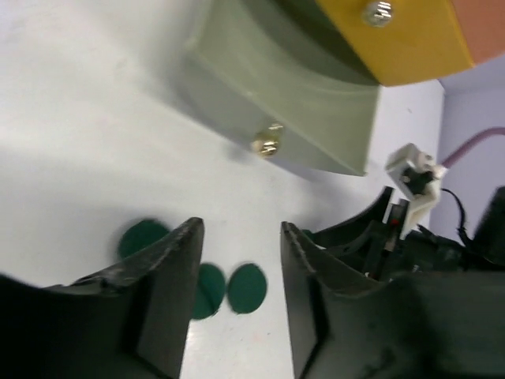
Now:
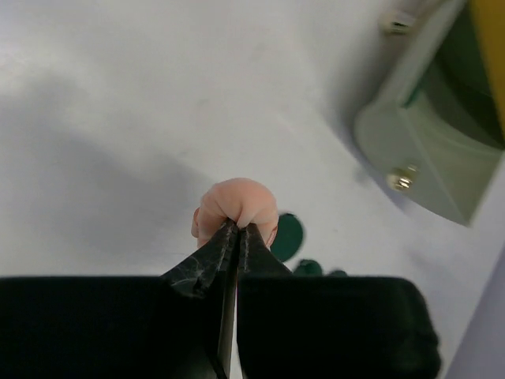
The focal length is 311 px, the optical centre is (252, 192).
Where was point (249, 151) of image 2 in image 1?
[54, 159]
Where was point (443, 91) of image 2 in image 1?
[300, 39]
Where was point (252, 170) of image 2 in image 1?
[68, 181]
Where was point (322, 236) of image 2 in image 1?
[208, 233]
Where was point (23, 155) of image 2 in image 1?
out of view
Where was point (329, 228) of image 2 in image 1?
[214, 221]
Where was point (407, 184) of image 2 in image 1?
[274, 147]
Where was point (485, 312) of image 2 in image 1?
hidden
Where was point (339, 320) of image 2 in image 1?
on the gripper
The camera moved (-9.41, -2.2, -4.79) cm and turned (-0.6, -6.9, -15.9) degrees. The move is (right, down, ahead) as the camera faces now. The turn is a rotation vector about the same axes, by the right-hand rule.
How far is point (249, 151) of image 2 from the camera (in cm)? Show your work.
In image 1: (54, 159)
Lens distortion: small
Corrected for the turn = (54, 159) rotated by (0.6, 6.9, 15.9) degrees = (118, 113)
Parallax in x = 118 − 249 = -131 px
Pixels from centre = 118 − 252 = -134 px
Depth = (focal length × move right − pixels from centre × move ahead) ÷ parallax = (311 × (-9.41) − (-134) × (-4.79)) ÷ (-131) = (-2926.51 − 641.86) ÷ (-131) = -3568.37 ÷ (-131) = 27.2 cm
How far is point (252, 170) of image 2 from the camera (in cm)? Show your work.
In image 1: (68, 181)
Lens distortion: small
Corrected for the turn = (68, 181) rotated by (0.6, 6.9, 15.9) degrees = (124, 136)
Parallax in x = 124 − 252 = -128 px
Pixels from centre = 124 − 252 = -128 px
Depth = (focal length × move right − pixels from centre × move ahead) ÷ parallax = (311 × (-9.41) − (-128) × (-4.79)) ÷ (-128) = (-2926.51 − 613.12) ÷ (-128) = -3539.63 ÷ (-128) = 27.7 cm
